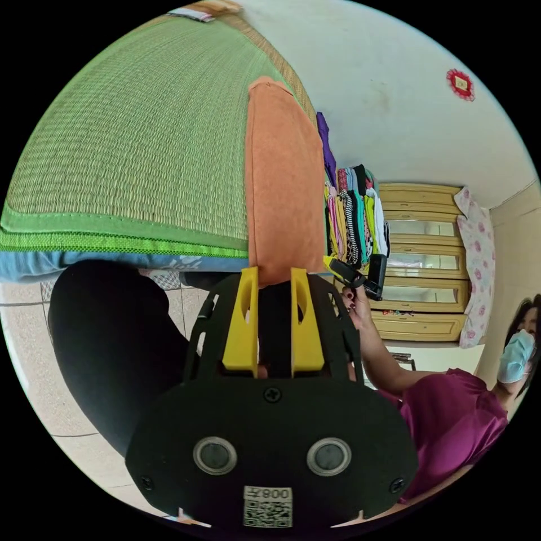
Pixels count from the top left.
Q1. How long would a straight line from the spot at 371,211 to the spot at 208,160 be?
[1] 126.3 cm
[2] 202.7 cm
A1. [1]

Q2. Which object has the greater depth, the spot at 247,223 or the spot at 371,211?
[1] the spot at 371,211
[2] the spot at 247,223
A2. [1]

Q3. Judging by depth only, is the spot at 221,157 nearer to the viewer than the spot at 390,158?
[1] Yes
[2] No
A3. [1]

Q4. Which sits further from the lens, the spot at 399,227 or the spot at 208,160?
[1] the spot at 208,160
[2] the spot at 399,227
A4. [2]

